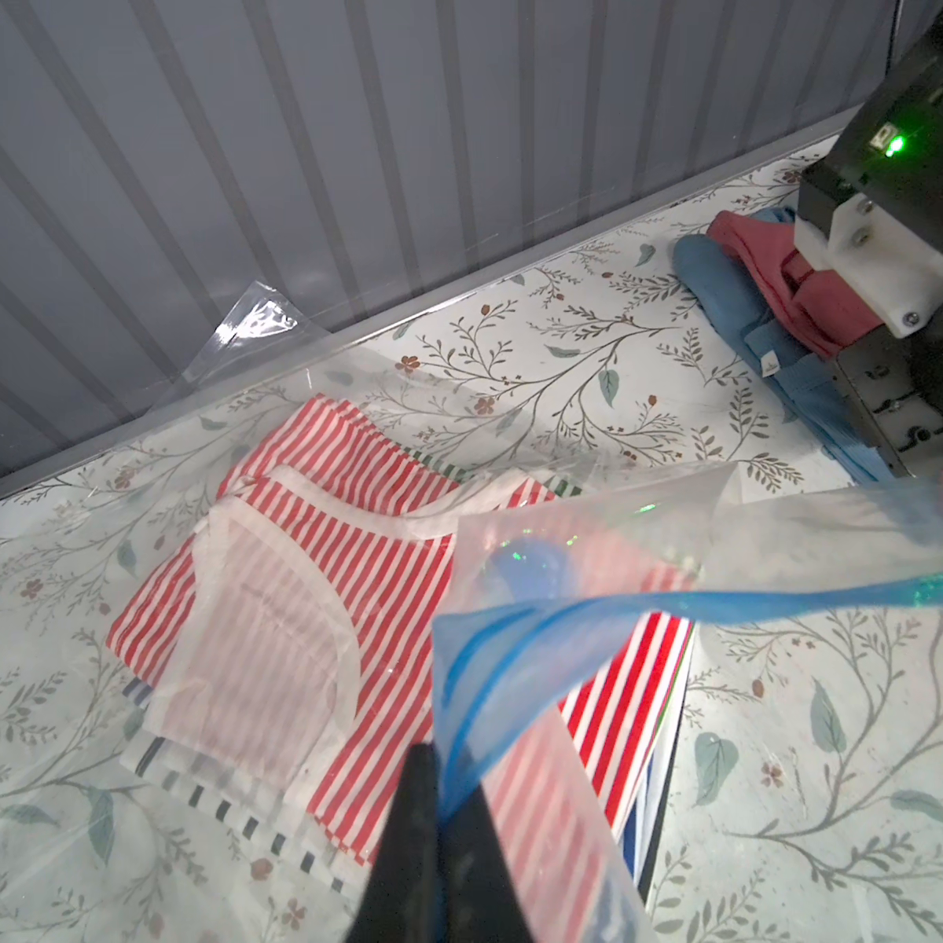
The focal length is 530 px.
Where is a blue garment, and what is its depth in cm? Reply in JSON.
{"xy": [736, 309], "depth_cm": 37.2}
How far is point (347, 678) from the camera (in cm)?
28.0
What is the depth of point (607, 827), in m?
0.213
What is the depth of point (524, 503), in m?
0.308
